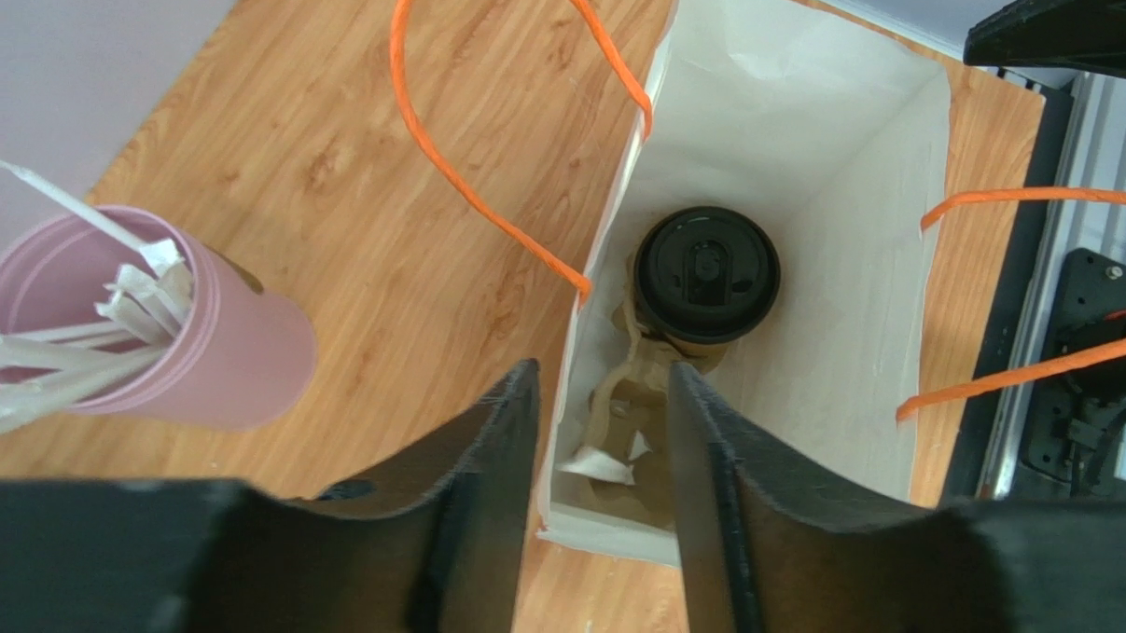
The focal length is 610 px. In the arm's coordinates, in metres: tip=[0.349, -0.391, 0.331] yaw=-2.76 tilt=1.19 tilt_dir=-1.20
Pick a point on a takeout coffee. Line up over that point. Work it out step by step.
Takeout coffee: at (705, 272)
Where the gripper would land: (585, 460)
Offset right in the picture ≈ 0.068 m
Offset up in the picture ≈ 0.102 m
Picture right, in the arm's axes = (cos(yaw), sin(yaw)) = (cos(-2.76), sin(-2.76)) = (-0.928, -0.372)
Picture up, in the arm's axes = (-sin(yaw), cos(yaw)) = (0.372, -0.928)
Move = offset right × picture right + offset up × picture up = 0.068 × (-0.928, -0.372) + 0.102 × (0.372, -0.928) = (-0.025, -0.120) m
Goal = tip + move = (0.349, -0.391) + (-0.025, -0.120) = (0.324, -0.511) m
Distance to move = √((-0.025)² + (-0.120)²) = 0.123 m
Lined up to begin with (within 0.02 m)? 0.123 ≥ 0.02, so no
